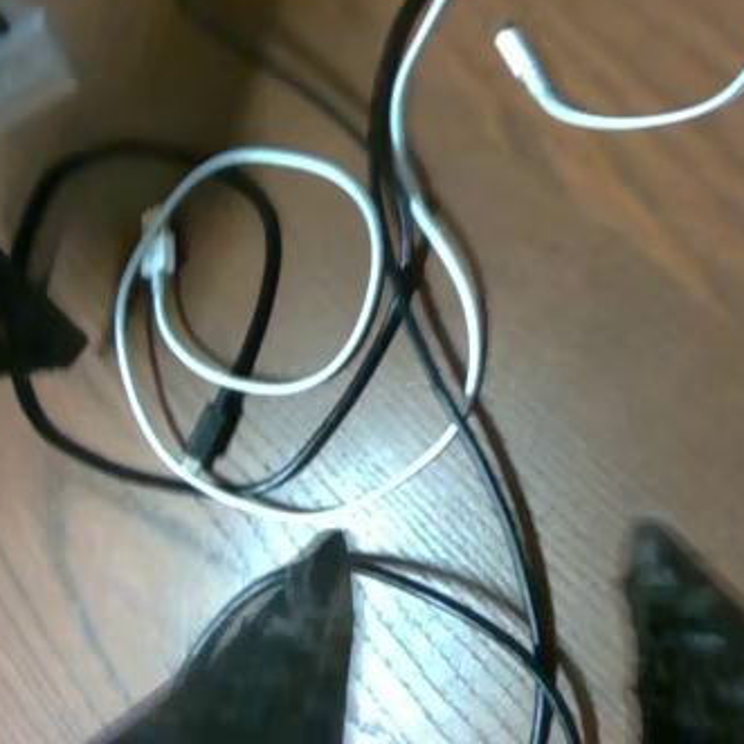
The gap between the jaw tips and the white plug at pixel (1, 79) is about 21.8cm.
